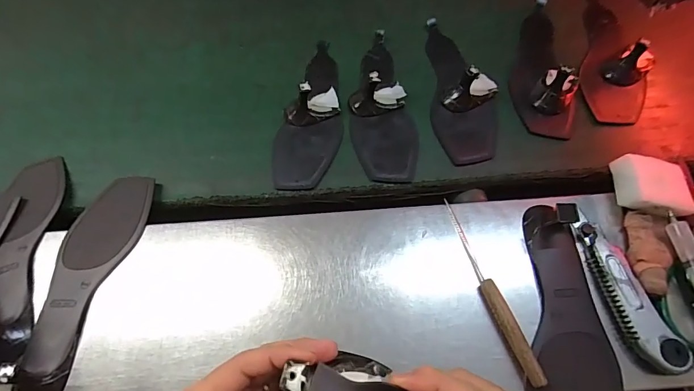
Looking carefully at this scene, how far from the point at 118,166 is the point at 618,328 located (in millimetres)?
604

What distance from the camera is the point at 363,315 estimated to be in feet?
1.282

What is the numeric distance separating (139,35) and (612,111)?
72.0cm

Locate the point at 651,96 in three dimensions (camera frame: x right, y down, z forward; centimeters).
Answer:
(42.1, -13.7, 54.0)

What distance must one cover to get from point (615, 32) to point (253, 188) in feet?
1.914

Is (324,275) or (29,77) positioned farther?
(29,77)

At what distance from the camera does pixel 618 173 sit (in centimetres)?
43.3

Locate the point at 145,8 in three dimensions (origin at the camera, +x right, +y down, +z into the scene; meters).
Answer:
(-0.350, -0.325, 0.678)

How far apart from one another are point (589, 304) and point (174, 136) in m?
0.533

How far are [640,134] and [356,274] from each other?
0.426 m

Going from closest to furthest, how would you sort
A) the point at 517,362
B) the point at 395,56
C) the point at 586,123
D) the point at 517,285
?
the point at 517,362 < the point at 517,285 < the point at 586,123 < the point at 395,56

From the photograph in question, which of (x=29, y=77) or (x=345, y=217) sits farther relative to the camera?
(x=29, y=77)

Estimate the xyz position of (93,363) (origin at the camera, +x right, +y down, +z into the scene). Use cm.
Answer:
(-24.7, 16.4, 38.1)

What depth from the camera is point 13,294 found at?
41.3 cm

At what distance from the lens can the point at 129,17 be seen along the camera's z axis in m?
0.667

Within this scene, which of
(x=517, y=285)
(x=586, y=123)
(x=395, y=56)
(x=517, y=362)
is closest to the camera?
(x=517, y=362)

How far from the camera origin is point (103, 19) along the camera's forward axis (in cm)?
66.7

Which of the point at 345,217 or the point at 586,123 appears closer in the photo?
the point at 345,217

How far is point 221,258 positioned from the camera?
0.428 m

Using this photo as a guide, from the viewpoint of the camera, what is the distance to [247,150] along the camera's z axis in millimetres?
520

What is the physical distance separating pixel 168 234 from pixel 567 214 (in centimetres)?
42.4

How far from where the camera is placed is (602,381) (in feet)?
1.161

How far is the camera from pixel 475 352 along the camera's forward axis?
376mm
